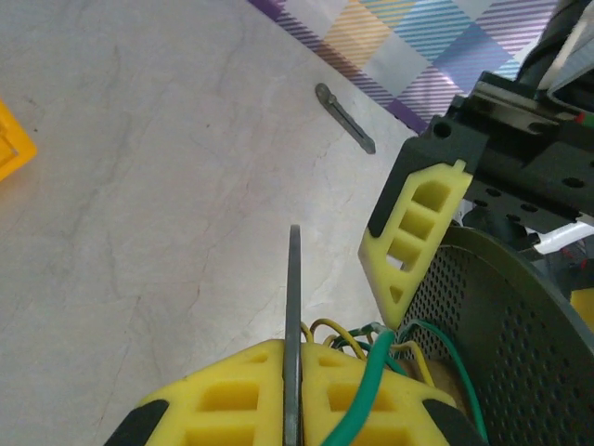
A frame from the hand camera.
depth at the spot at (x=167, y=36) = 46.6 centimetres
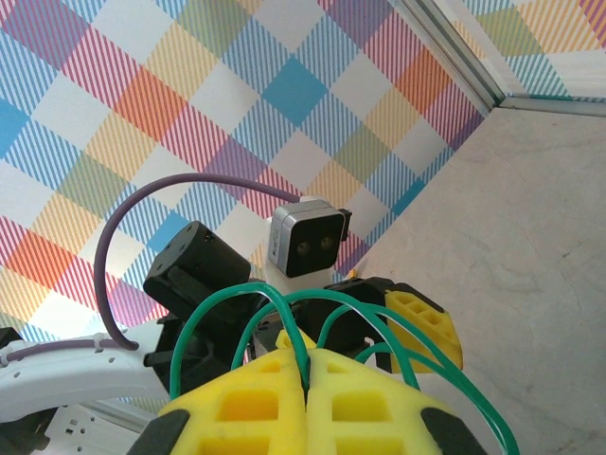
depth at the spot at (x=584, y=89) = 53.5 centimetres
